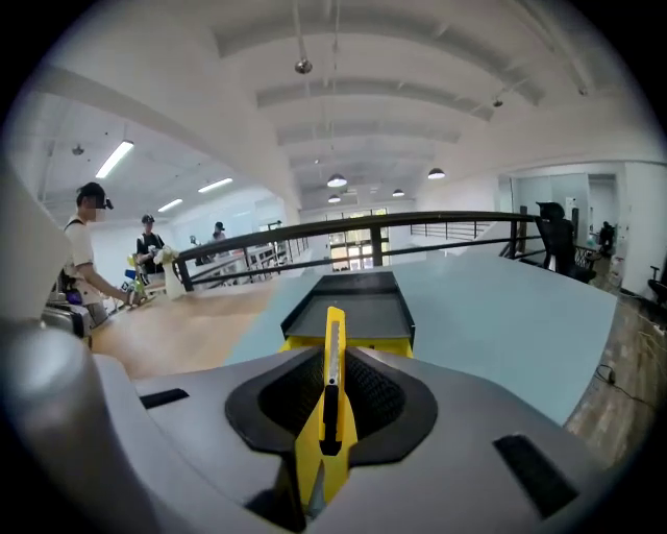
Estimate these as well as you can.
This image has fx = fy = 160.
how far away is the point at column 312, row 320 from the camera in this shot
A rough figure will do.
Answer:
Looks like 0.27 meters.
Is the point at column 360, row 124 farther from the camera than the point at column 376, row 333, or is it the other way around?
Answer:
The point at column 360, row 124 sits farther back.
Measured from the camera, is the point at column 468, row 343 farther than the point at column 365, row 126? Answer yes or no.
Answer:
No.
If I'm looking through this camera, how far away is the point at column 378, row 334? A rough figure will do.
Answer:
The point at column 378, row 334 sits about 0.21 meters away.
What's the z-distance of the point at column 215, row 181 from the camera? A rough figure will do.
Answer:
The point at column 215, row 181 sits about 3.60 meters away.
